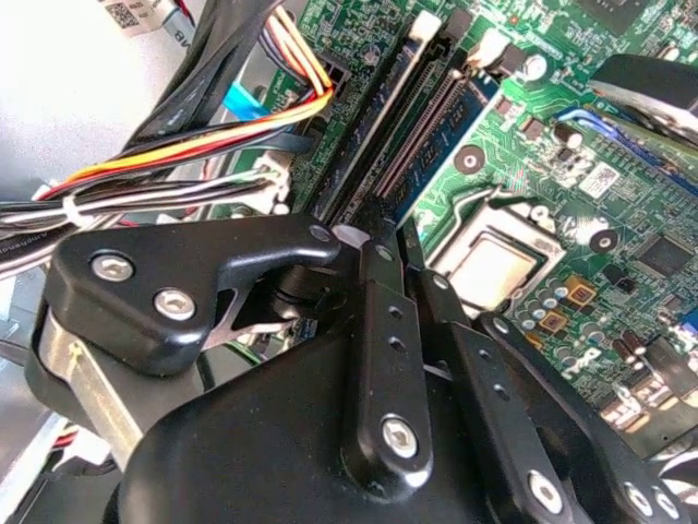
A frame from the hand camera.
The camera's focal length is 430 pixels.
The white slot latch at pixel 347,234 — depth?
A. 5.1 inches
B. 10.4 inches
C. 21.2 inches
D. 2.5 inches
A
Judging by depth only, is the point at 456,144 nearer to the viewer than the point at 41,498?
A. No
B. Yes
B
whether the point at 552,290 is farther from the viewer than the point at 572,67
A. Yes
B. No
A
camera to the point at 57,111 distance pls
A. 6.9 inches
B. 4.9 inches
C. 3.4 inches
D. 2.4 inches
A
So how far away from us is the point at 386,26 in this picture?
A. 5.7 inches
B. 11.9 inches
A
